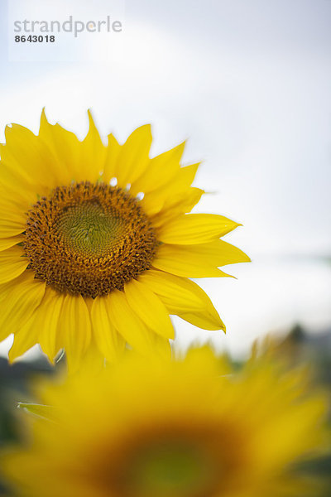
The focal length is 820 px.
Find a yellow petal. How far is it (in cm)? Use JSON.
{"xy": [195, 229], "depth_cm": 64.1}
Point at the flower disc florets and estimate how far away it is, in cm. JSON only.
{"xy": [88, 239], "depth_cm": 66.9}
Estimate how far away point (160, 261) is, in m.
0.661
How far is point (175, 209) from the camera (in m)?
0.654
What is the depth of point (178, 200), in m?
0.649
